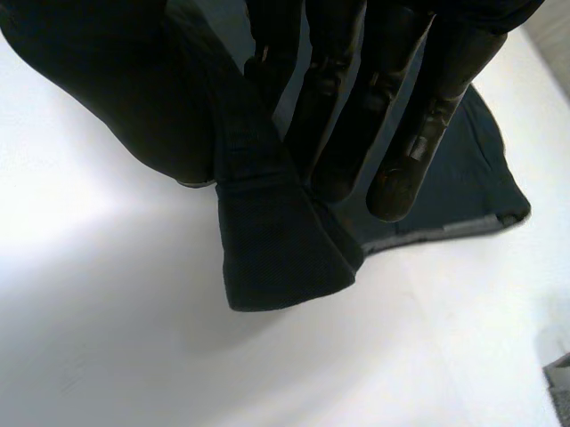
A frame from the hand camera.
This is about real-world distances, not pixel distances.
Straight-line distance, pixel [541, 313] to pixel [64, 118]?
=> Approx. 44.7 centimeters
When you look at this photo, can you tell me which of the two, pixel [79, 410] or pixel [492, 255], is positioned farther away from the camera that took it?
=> Pixel [492, 255]
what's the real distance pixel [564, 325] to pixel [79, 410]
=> Approx. 43.3 centimeters
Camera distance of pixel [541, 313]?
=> Approx. 34.9 centimeters
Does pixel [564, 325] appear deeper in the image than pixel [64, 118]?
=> Yes
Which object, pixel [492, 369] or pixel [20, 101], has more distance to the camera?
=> Pixel [492, 369]
